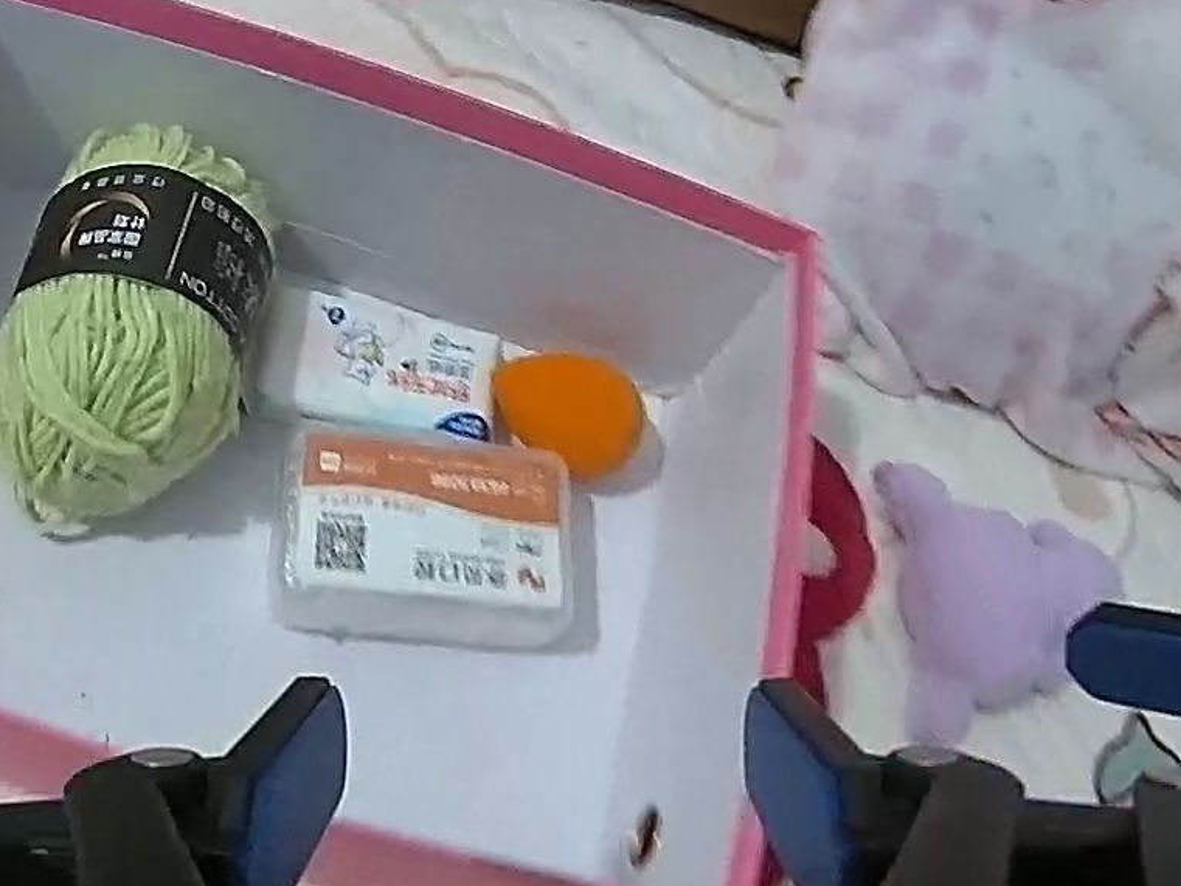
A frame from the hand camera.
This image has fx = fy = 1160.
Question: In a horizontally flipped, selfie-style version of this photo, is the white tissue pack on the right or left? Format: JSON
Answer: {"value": "right"}

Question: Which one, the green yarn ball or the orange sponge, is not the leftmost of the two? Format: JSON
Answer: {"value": "the orange sponge"}

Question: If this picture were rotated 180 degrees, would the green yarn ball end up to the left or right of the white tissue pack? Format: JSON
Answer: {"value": "right"}

